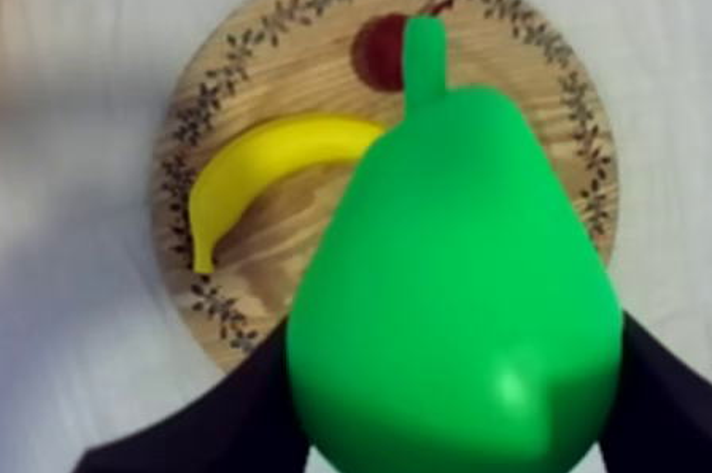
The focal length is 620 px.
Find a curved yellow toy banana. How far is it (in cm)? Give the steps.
Position in the image: (297, 142)
Endpoints: (191, 229), (340, 115)
Size in the image = sqrt((340 - 191)**2 + (229 - 115)**2) = 188 px
True size ~ 11.5 cm
Depth = focal length * true size / size in the image = 620 * 11.5 / 188 = 37.9 cm
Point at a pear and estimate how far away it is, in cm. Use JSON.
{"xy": [453, 332], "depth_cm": 9.8}
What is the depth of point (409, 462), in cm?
10.0
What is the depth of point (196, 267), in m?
0.360
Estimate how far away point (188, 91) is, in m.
0.357
